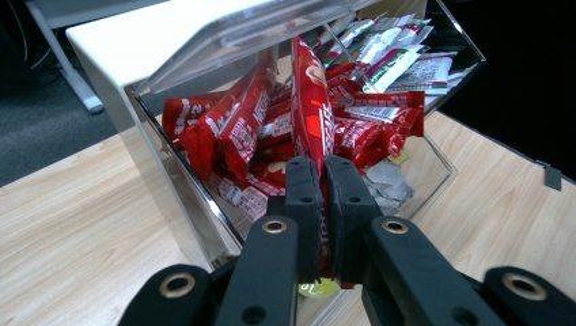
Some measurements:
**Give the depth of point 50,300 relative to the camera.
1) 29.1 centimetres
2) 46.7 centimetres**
1

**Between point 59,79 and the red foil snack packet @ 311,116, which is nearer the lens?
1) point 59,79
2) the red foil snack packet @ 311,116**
2

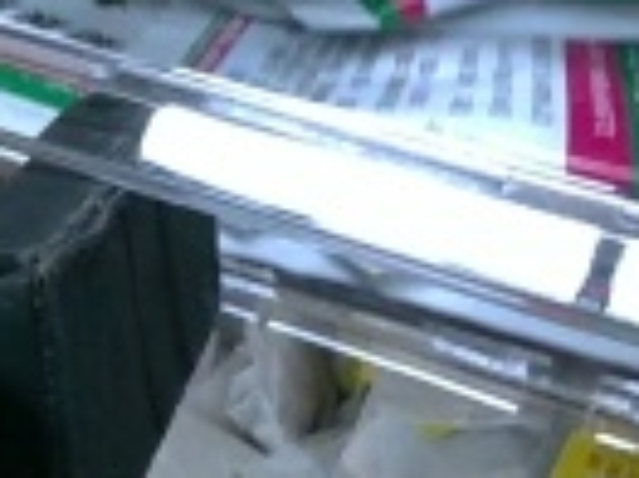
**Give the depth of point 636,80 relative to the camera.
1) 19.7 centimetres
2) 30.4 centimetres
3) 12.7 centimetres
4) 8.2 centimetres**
3

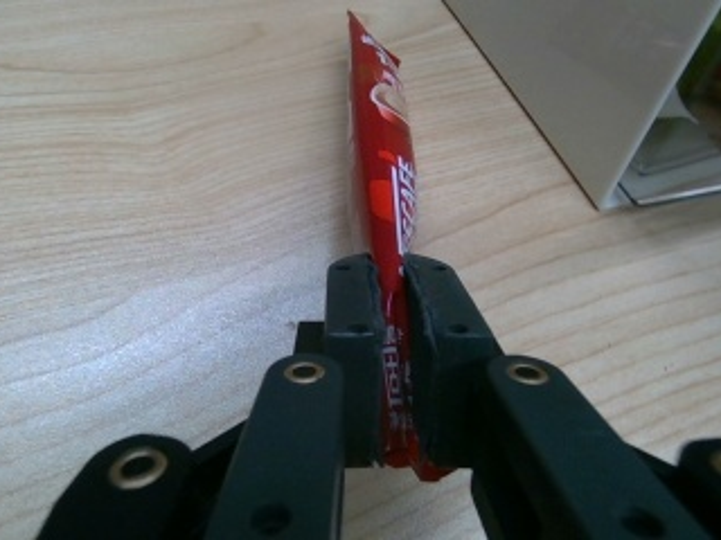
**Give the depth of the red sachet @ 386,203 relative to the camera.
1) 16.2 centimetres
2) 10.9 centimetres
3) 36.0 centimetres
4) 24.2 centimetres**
2

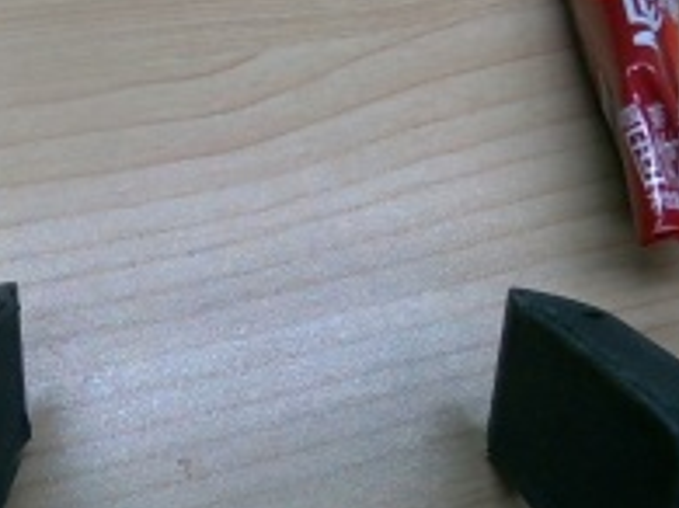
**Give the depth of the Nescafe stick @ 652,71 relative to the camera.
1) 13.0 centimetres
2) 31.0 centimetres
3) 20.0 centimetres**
1

